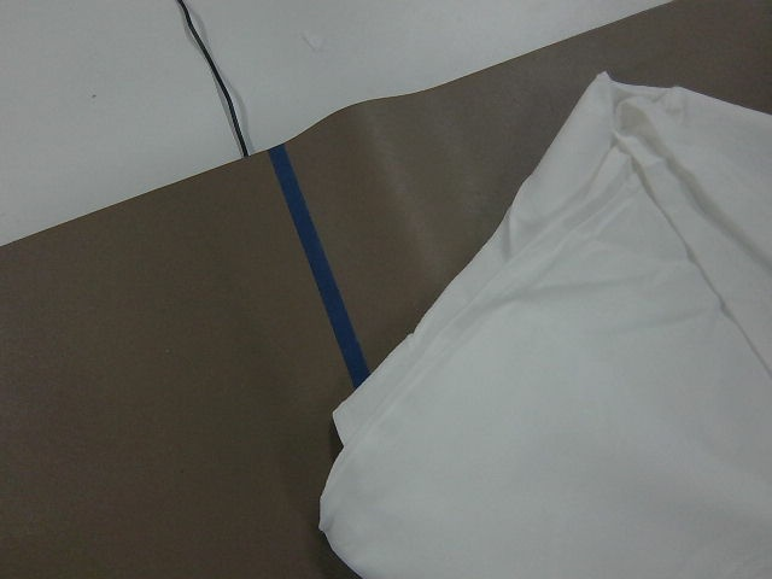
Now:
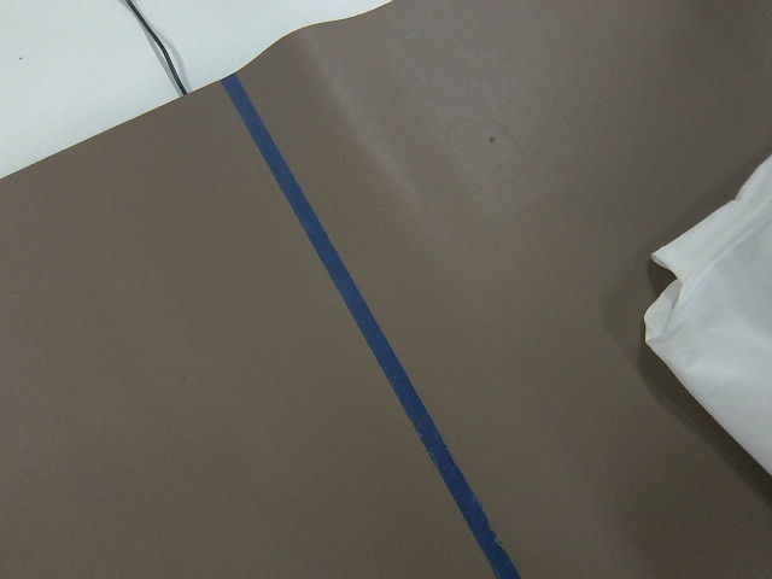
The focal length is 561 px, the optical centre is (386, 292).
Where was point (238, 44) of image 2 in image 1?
[302, 98]
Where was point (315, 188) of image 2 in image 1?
[347, 277]
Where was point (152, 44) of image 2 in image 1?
[219, 92]
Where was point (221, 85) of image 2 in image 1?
[267, 155]
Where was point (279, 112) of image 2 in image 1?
[321, 190]
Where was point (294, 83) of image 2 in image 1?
[342, 161]
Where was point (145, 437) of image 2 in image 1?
[134, 526]
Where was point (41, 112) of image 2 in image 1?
[104, 152]
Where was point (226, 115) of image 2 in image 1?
[267, 188]
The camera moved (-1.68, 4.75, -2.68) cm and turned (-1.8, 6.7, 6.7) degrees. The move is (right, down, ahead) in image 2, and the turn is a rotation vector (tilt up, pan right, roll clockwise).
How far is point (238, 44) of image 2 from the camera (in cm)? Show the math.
Same point in image 1: (302, 98)
Lens distortion: small
Without the rotation = (302, 98) rotated by (1.8, -6.7, -6.7) degrees = (208, 88)
Shift in y = 88 − 44 = 44 px
Pixels from centre = 88 − 292 = -204 px
Depth = (focal length × move down − pixels from centre × move ahead) / shift = (561 × 4.75 − (-204) × (-2.68)) / 44 = (2664.75 − 546.72) / 44 = 2118.03 / 44 = 48.1 cm
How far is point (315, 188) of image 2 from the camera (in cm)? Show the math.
Same point in image 1: (347, 277)
Lens distortion: small
Without the rotation = (347, 277) rotated by (1.8, -6.7, -6.7) degrees = (278, 268)
Shift in y = 268 − 188 = 80 px
Pixels from centre = 268 − 292 = -24 px
Depth = (focal length × move down − pixels from centre × move ahead) / shift = (561 × 4.75 − (-24) × (-2.68)) / 80 = (2664.75 − 64.32) / 80 = 2600.43 / 80 = 32.5 cm
